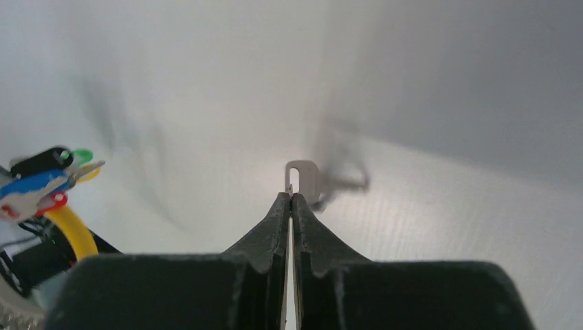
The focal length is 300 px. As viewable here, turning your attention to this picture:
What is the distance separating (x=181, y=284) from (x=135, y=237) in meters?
0.404

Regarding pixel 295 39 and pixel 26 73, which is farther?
pixel 26 73

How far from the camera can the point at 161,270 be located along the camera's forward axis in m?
0.033

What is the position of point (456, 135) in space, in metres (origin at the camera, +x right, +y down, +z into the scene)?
(0.081, -0.015, 0.147)

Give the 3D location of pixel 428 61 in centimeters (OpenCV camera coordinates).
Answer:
(6.6, -5.1, 14.3)

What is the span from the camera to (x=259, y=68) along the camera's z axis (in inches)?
7.70

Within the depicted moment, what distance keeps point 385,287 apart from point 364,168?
0.151 metres

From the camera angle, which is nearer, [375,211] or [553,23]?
[553,23]

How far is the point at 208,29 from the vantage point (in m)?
0.208

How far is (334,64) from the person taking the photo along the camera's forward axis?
168 mm

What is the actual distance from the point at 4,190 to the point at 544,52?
1.227 feet

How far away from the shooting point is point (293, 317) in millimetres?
90

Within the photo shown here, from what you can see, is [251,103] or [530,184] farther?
[251,103]

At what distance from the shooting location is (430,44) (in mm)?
141

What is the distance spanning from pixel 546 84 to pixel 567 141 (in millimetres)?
26

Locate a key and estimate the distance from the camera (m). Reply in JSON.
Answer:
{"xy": [303, 176], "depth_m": 0.205}

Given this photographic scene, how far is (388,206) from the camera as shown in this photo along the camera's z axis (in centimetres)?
17.8

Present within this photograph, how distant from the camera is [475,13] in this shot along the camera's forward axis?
0.128 meters
